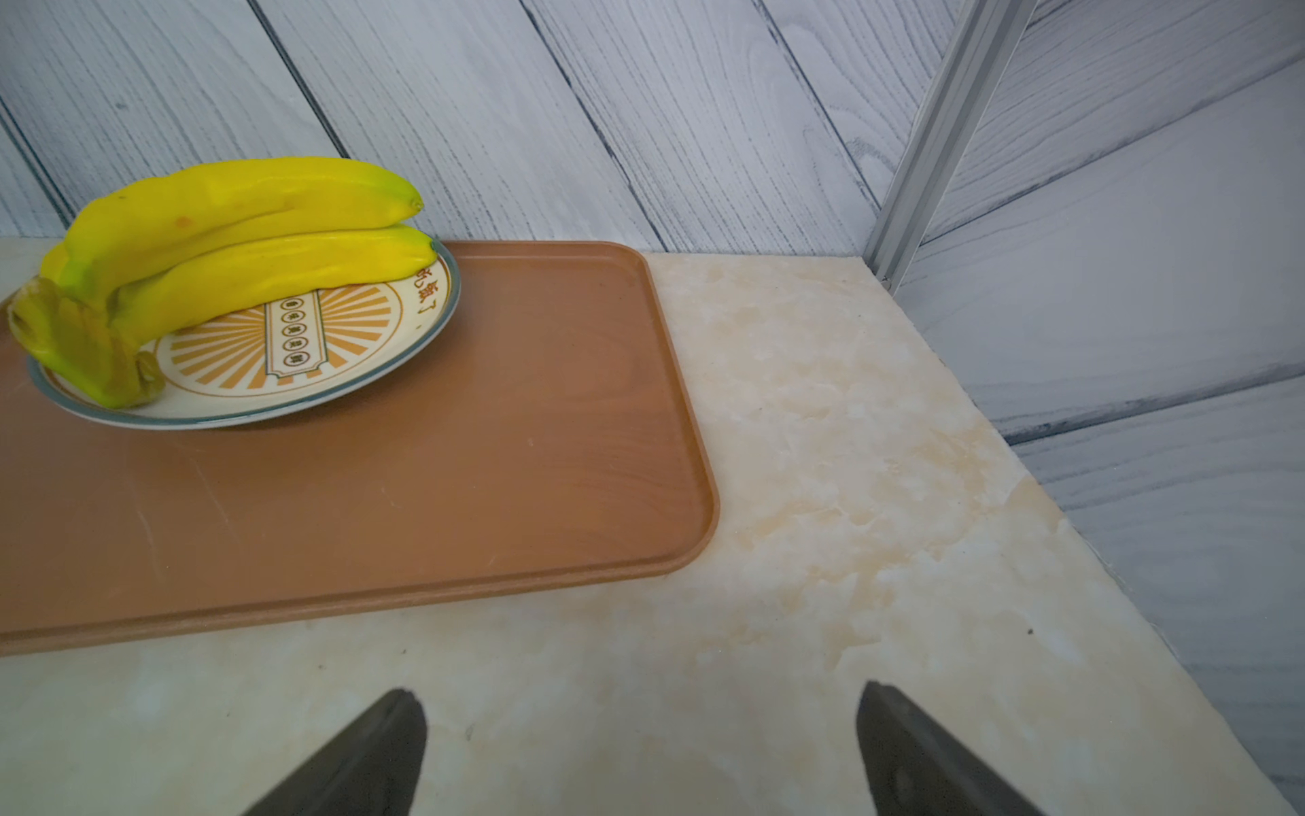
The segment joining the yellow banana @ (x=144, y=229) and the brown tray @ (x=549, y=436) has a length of 217 mm.
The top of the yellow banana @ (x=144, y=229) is 77 mm above the tabletop.
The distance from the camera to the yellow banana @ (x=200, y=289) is 244 mm.
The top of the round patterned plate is 28 mm above the tabletop.
